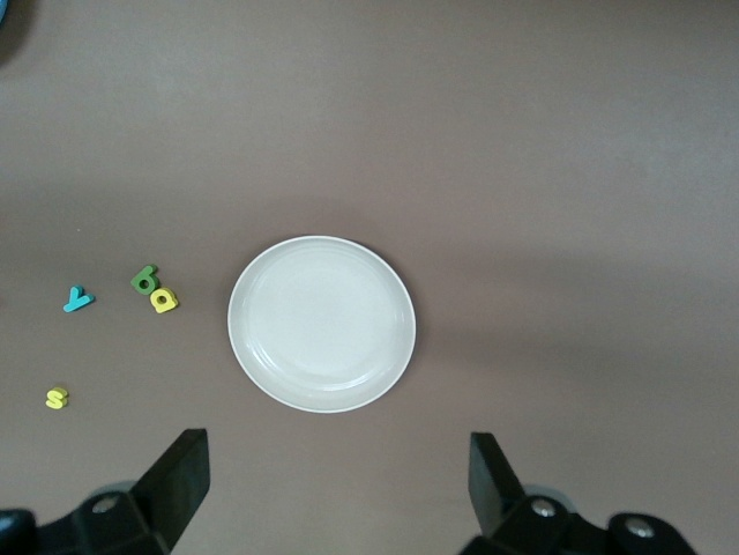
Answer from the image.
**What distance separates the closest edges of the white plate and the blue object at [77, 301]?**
16.0 centimeters

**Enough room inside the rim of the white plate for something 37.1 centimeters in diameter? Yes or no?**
no

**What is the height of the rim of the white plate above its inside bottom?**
1.9 centimeters

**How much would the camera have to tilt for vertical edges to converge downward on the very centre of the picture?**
15 degrees

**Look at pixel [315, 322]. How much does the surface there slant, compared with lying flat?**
1 degree

